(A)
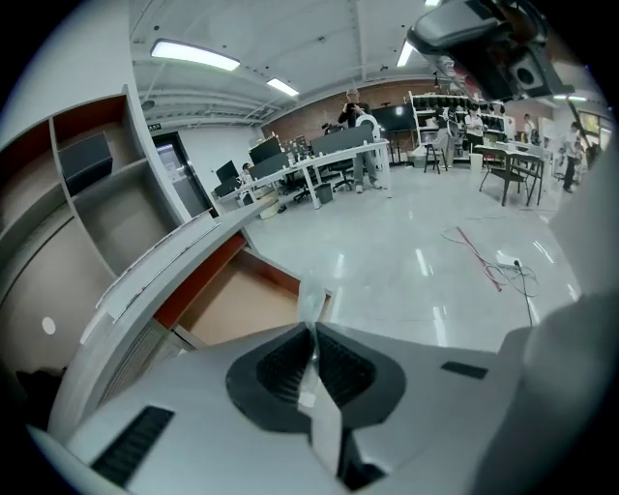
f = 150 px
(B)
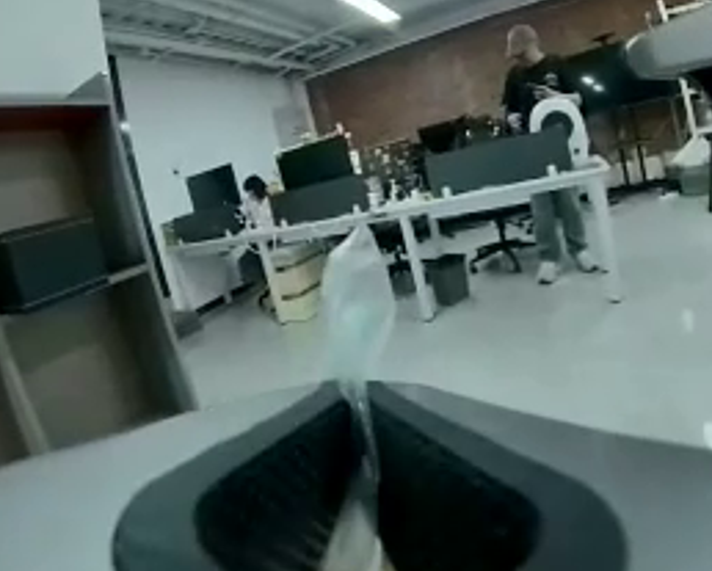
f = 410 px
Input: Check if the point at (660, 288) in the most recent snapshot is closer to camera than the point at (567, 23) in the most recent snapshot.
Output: yep
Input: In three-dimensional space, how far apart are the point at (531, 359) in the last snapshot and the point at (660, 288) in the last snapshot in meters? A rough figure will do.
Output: Around 0.9 metres.
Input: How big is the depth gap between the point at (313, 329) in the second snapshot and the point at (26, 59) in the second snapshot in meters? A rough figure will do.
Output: 2.5 metres, approximately.
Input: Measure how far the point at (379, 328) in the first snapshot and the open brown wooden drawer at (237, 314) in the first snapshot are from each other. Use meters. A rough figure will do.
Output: ~0.7 metres
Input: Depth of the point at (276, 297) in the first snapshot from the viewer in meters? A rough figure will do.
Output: The depth is 0.3 metres.
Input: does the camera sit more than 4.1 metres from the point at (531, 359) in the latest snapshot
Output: nope
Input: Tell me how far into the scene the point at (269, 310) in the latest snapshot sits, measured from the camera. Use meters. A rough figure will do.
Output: The depth is 3.7 metres.
